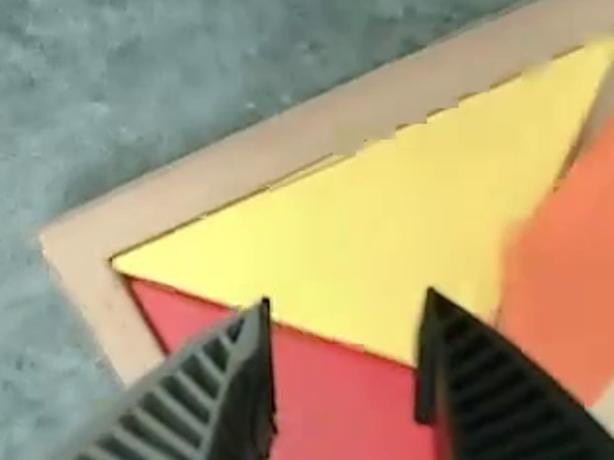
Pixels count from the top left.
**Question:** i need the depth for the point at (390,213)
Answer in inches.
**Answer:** 6.1

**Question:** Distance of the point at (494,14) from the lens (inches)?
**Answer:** 5.7

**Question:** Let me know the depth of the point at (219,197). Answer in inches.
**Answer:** 6.1

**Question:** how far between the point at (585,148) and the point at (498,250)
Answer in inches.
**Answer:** 0.9

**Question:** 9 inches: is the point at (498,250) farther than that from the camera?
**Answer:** no

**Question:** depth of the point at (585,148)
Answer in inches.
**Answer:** 5.9

